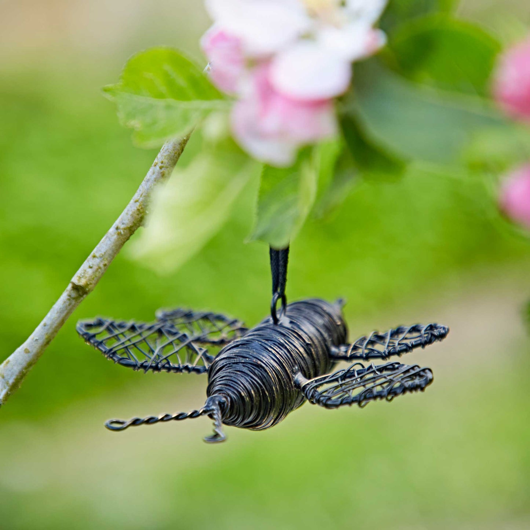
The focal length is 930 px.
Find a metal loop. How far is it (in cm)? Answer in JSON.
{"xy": [276, 303], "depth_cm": 29.1}
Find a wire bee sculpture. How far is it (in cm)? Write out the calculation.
Pixel: (265, 361)
Edge pixels: (84, 340), (429, 369)
Span in the image = √((429 − 84)² + (369 − 340)²) = 346 px
Physical span ≈ 10.7 cm
Distance = focal length × physical span / span in the image = 930 × 10.7 / 346 = 28.8 cm
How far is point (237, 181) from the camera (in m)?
0.188
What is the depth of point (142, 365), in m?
0.295
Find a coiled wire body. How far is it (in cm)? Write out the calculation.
Pixel: (275, 363)
Edge pixels: (222, 412), (340, 304)
Span in the image = √((340 − 222)² + (412 − 304)²) = 160 px
Physical span ≈ 4.8 cm
Distance = focal length × physical span / span in the image = 930 × 4.8 / 160 = 27.9 cm
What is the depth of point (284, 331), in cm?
29.2
